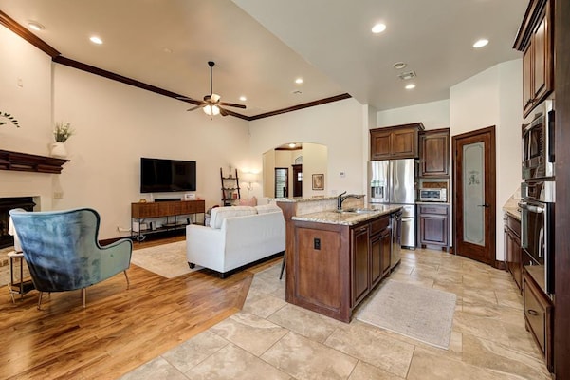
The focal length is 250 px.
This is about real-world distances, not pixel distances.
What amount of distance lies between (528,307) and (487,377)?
0.70 metres

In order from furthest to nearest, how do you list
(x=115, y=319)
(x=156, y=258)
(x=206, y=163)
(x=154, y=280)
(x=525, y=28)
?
(x=206, y=163) > (x=156, y=258) > (x=154, y=280) > (x=115, y=319) > (x=525, y=28)

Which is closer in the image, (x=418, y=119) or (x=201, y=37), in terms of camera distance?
(x=201, y=37)

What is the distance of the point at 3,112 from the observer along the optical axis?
3601 millimetres

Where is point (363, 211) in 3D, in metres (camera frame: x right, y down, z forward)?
(1.09, 0.29, 3.46)

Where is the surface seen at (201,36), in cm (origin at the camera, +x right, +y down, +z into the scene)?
(-128, -235, 385)

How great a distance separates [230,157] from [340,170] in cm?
363

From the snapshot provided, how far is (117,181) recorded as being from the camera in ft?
18.3

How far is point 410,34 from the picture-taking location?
9.85ft

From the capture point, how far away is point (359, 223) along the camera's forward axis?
8.11ft

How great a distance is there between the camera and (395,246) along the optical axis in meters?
3.71

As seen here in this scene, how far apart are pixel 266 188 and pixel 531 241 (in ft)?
29.5

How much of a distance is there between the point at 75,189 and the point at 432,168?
714 cm

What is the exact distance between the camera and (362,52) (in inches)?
134

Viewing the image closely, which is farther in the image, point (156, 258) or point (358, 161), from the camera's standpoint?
point (358, 161)

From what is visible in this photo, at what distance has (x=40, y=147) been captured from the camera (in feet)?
13.9

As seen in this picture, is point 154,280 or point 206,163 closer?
point 154,280

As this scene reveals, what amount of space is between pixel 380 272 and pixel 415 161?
2991 mm

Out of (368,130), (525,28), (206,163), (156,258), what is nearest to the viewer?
(525,28)

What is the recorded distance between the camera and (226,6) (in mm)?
3146

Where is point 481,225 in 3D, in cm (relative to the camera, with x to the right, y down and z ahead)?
(329, 59, 416)

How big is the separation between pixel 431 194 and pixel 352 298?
376 cm

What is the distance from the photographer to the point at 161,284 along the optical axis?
10.8 ft
